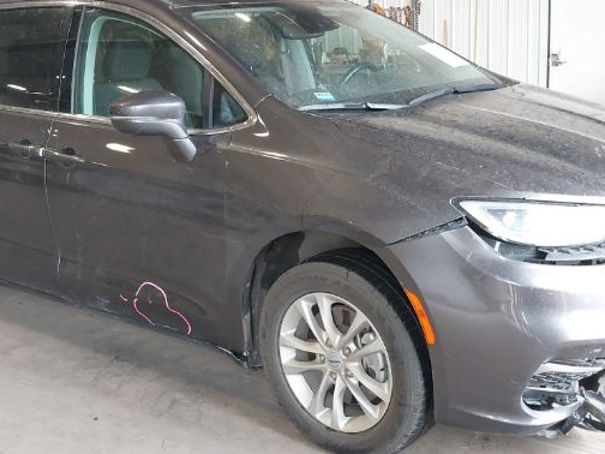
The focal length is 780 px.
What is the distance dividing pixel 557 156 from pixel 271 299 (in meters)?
1.02

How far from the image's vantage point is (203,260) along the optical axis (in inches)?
109

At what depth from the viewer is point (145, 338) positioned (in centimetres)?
373

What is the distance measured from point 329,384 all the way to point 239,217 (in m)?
0.63

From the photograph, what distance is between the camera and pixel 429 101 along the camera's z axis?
2.84 metres

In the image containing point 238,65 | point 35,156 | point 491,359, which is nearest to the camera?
point 491,359

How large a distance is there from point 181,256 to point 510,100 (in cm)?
139

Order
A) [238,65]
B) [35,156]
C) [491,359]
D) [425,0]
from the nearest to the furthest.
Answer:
[491,359] → [238,65] → [35,156] → [425,0]

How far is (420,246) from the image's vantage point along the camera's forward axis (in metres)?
2.23

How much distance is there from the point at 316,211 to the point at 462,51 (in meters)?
6.35

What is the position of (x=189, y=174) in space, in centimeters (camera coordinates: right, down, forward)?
(-40, -18, 271)

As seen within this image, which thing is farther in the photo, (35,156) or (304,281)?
(35,156)

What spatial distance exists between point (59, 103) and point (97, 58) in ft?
0.81

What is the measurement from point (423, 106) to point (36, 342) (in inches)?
86.5

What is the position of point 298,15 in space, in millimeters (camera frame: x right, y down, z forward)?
(-17, -875, 3187)

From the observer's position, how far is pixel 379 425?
2480 mm

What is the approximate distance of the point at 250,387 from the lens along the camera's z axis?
3.18 metres

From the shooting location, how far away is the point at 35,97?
127 inches

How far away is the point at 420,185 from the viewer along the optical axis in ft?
7.39

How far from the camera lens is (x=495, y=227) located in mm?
2175

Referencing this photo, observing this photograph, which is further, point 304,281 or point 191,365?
point 191,365

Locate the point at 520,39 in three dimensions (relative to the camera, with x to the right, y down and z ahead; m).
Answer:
(2.22, -1.91, 7.85)

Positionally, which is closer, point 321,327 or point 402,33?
point 321,327
